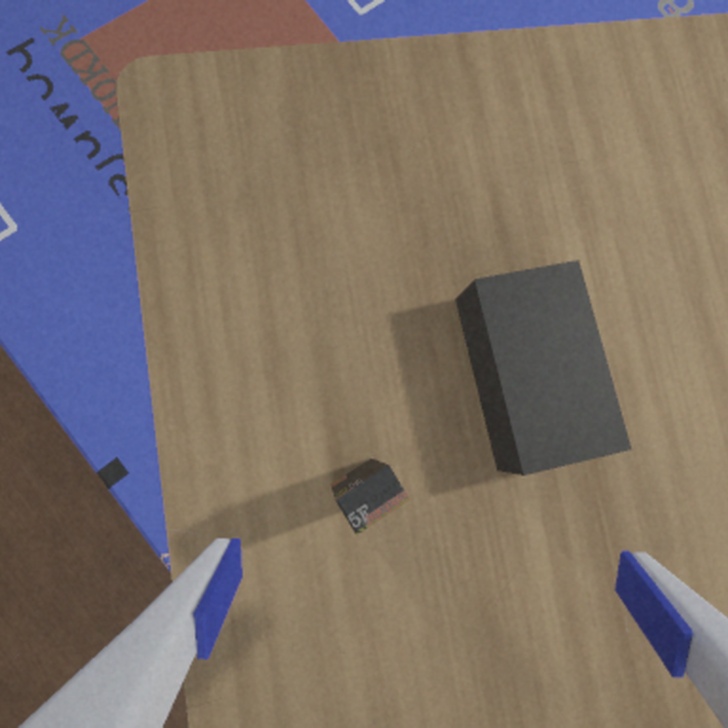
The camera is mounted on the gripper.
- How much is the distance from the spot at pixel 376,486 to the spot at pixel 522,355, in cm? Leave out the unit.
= 7.8
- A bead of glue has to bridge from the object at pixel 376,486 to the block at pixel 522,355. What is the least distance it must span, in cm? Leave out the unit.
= 4.6
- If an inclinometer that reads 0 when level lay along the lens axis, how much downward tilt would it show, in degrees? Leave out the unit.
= 80
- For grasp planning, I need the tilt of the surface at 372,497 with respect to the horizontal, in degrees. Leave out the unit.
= 0
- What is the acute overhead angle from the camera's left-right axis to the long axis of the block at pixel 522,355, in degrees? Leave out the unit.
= 78
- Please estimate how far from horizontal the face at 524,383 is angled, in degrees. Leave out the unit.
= 0
